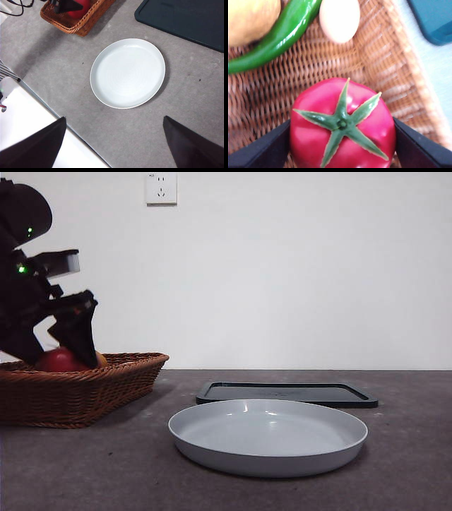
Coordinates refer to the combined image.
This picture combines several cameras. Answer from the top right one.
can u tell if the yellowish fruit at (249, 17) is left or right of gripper left
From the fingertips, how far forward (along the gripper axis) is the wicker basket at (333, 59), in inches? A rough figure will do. 3
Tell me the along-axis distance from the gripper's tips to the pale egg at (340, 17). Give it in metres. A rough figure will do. 0.07
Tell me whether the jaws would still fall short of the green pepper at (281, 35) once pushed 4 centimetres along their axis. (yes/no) yes
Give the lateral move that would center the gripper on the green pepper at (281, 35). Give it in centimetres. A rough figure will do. 6 left
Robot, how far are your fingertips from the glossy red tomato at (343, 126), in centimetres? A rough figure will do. 2
